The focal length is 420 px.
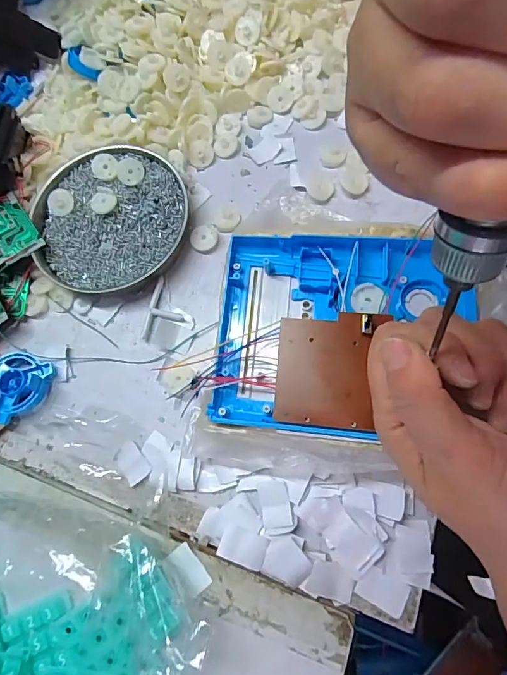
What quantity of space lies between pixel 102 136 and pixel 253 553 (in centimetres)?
35.7

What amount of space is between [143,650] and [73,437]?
0.479ft

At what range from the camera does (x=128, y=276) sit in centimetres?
35.1

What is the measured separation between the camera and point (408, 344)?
0.581 feet

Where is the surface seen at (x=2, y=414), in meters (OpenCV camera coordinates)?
(-0.190, 0.058, 0.318)

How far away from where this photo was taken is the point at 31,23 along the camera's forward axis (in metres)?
0.385

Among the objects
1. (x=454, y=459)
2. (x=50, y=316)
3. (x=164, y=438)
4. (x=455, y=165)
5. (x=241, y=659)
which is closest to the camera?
(x=455, y=165)

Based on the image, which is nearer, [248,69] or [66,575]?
[66,575]

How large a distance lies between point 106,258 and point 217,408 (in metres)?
0.173

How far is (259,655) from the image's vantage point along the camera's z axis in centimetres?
26.8

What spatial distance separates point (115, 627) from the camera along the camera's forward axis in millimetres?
272

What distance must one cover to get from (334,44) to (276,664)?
48.2cm

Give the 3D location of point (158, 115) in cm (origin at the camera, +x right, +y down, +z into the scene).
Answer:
(-8.7, -20.5, 37.5)

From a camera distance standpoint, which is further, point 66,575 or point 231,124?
point 231,124

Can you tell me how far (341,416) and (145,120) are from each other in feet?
0.987

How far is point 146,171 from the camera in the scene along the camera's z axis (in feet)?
1.180

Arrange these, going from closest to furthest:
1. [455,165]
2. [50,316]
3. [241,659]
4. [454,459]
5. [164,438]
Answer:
[455,165]
[454,459]
[241,659]
[164,438]
[50,316]

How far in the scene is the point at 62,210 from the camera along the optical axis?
362 millimetres

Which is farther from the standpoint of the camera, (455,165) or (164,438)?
(164,438)

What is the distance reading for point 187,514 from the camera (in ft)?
1.001

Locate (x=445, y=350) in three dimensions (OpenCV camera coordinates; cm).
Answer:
(7.8, 0.5, 17.5)

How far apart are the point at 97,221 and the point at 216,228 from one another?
4.22 inches

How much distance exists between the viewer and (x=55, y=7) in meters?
0.412
